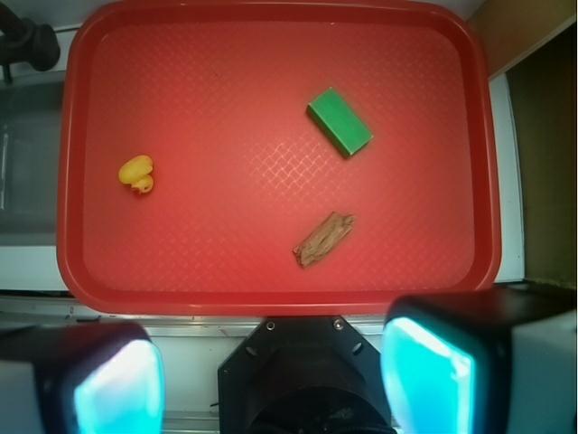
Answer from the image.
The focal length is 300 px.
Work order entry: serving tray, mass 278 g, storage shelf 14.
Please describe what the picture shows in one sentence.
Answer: The picture shows a red tray, viewed from above, holding a small yellow duck, a green block and a brown wrinkled object, with parts of a gripper visible at the bottom.
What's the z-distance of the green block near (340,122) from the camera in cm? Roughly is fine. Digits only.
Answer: 29
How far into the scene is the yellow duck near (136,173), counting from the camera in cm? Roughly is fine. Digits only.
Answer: 28
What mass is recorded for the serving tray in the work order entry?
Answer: The recorded mass of the serving tray is 278 g.
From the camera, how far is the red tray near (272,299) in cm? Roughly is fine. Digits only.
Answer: 28
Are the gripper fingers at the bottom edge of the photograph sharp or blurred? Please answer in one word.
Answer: Blurred.
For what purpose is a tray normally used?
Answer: A tray is normally used for carrying or holding items.
